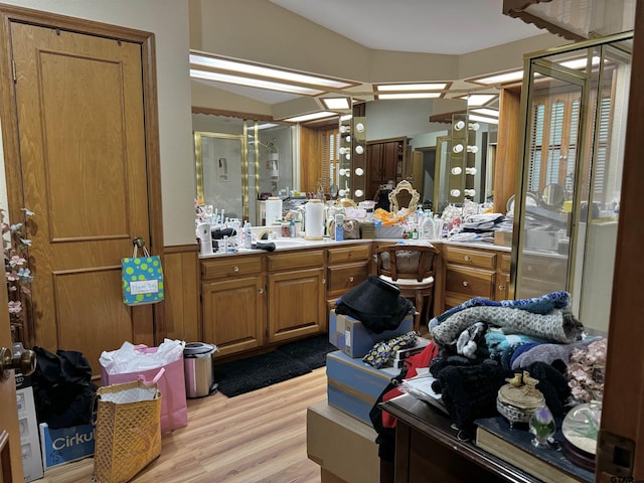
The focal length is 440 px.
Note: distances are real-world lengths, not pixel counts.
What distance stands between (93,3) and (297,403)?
8.46ft

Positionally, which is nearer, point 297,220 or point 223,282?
point 223,282

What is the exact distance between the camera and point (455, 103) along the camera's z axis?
4.28 m

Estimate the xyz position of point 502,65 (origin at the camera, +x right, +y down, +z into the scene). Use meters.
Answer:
(1.47, -1.43, 3.58)

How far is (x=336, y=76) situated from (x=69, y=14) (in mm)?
2058

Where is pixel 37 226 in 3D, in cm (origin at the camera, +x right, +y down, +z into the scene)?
(-154, -8, 239)

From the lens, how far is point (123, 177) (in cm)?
262

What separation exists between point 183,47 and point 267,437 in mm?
2376

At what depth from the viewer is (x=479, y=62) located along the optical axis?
147 inches

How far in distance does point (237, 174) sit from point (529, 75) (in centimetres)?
221

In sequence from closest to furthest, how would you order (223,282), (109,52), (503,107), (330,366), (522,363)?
1. (522,363)
2. (330,366)
3. (109,52)
4. (223,282)
5. (503,107)

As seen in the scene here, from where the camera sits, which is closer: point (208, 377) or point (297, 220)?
point (208, 377)

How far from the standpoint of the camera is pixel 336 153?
14.2 ft

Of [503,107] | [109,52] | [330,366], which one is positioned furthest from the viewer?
[503,107]

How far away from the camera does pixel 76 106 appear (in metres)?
2.45

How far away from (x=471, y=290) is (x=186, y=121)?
2651mm

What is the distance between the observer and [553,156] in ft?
8.80

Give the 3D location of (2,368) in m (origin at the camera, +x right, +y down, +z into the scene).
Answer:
(-0.60, 0.24, 0.83)

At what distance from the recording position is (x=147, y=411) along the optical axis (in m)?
2.04

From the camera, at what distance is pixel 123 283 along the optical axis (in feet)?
8.54

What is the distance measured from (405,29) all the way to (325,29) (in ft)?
2.14

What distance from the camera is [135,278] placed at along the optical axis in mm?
2580

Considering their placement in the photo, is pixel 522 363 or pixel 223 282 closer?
pixel 522 363
